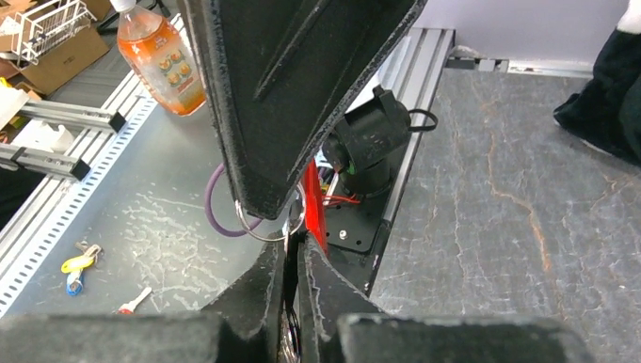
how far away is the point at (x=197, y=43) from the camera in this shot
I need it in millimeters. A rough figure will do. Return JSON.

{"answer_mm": 111}

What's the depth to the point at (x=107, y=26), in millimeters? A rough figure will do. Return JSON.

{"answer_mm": 2473}

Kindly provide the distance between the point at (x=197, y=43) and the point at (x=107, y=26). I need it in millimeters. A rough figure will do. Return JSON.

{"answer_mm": 2846}

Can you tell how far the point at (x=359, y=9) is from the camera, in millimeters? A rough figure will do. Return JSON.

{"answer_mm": 120}

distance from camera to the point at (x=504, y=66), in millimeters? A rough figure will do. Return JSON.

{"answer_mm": 623}

